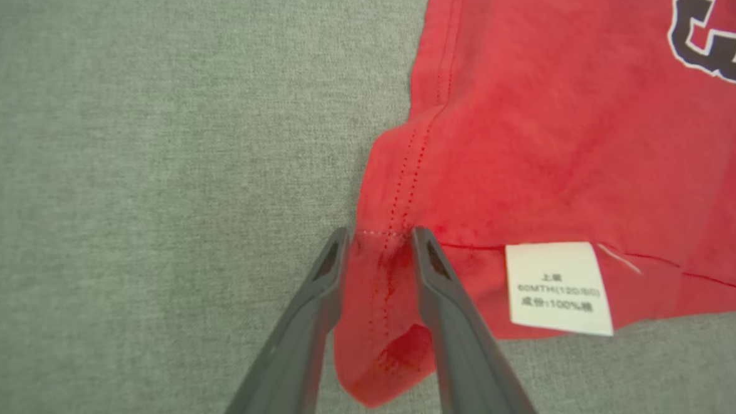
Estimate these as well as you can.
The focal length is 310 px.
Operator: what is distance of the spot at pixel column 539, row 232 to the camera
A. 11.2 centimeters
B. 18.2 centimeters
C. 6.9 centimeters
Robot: A.
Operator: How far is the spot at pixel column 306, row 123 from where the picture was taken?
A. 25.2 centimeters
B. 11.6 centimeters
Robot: B.
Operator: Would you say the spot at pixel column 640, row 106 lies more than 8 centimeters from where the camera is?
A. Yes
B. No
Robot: A.
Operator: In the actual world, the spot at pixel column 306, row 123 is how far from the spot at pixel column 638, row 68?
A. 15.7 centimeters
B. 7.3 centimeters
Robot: A.
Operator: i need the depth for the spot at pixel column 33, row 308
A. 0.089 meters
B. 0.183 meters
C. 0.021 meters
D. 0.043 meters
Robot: A.
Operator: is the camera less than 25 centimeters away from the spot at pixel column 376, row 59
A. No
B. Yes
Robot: B.
